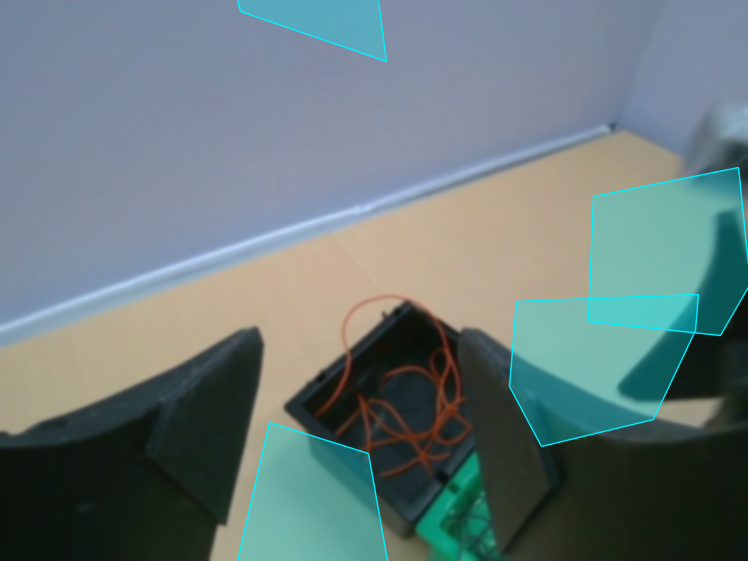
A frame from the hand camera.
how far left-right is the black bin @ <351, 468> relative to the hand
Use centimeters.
1.1 centimetres left

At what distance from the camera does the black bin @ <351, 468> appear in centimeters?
30.0 centimetres

